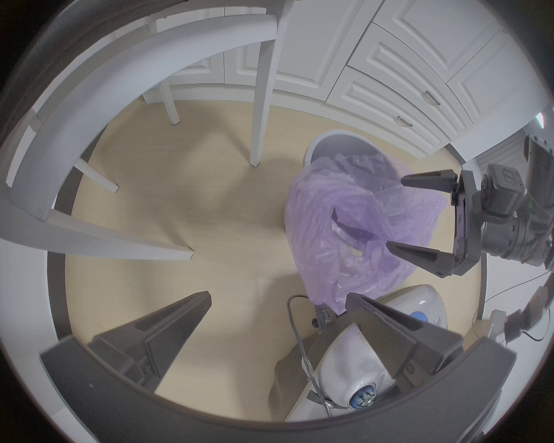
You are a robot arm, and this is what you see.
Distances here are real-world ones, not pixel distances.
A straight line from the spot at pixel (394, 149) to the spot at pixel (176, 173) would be one hundred four centimetres long.
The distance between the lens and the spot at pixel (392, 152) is sixty-four centimetres.
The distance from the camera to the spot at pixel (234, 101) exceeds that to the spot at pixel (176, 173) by eleven centimetres.
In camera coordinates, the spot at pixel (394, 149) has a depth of sixty-five centimetres.
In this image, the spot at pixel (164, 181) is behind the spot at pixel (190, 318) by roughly thirty-two centimetres.
